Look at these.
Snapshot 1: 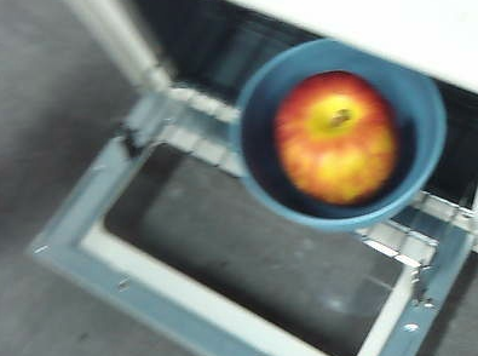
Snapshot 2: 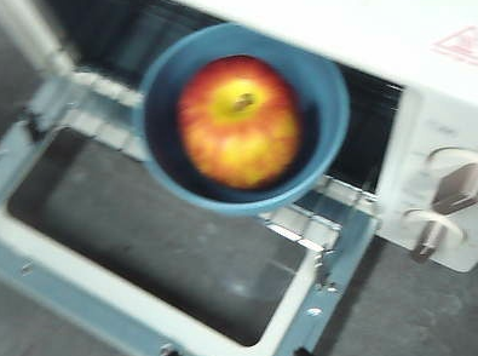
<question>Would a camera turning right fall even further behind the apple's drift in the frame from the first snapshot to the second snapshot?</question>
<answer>yes</answer>
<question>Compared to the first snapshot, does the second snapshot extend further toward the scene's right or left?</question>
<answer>right</answer>
